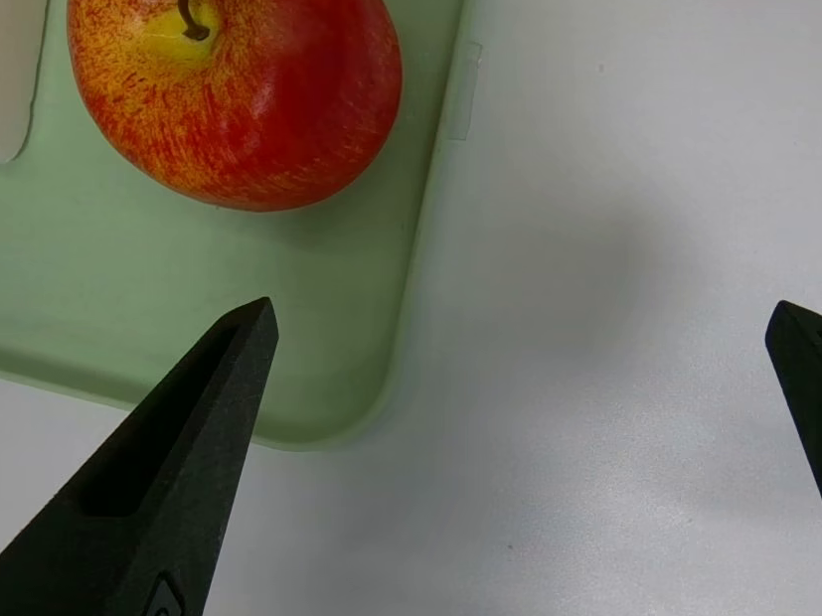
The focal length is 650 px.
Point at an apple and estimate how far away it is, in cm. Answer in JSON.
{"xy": [240, 79], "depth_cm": 14.2}
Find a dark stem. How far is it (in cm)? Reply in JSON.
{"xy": [195, 32], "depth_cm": 15.0}
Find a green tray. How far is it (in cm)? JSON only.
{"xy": [36, 270], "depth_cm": 22.8}
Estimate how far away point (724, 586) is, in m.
0.210
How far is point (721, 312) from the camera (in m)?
0.204
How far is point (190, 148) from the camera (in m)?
0.149
